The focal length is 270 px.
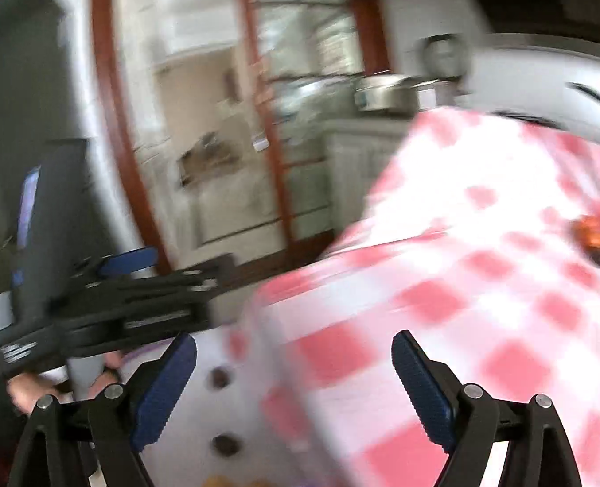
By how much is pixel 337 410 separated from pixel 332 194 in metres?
1.467

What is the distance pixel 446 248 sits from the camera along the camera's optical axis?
336mm

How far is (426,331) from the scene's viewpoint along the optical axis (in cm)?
22.1

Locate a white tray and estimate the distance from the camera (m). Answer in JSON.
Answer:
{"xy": [200, 430], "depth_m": 0.368}

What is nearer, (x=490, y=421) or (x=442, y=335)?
(x=490, y=421)

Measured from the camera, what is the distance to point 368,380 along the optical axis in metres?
0.189

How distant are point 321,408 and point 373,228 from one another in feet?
0.771

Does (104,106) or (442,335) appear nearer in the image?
(442,335)

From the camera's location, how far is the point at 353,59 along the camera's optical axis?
1.384 m

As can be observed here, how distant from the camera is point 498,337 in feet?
0.631

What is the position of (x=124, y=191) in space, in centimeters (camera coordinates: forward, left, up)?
(116.5, 88.5, 27.9)

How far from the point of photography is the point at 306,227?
5.675 ft

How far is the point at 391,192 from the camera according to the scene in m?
0.338

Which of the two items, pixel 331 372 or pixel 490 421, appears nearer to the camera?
pixel 490 421

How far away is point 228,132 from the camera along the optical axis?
2160 millimetres

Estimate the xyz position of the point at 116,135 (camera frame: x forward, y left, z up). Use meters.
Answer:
(1.050, 0.895, 0.550)

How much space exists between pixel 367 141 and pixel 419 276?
35.35 inches

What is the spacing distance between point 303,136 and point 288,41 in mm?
594
